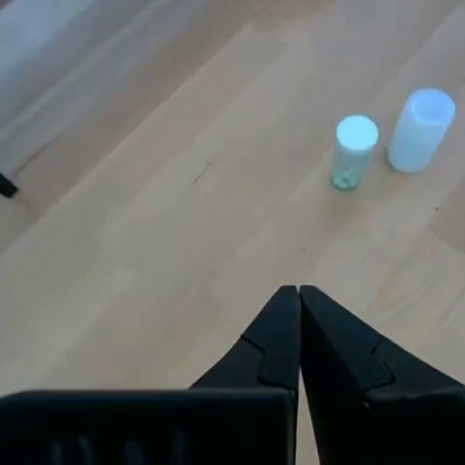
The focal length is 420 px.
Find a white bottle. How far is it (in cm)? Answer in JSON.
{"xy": [426, 118], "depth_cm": 27.2}
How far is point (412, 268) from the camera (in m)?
0.30
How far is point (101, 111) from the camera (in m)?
0.36
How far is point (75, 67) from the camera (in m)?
0.38
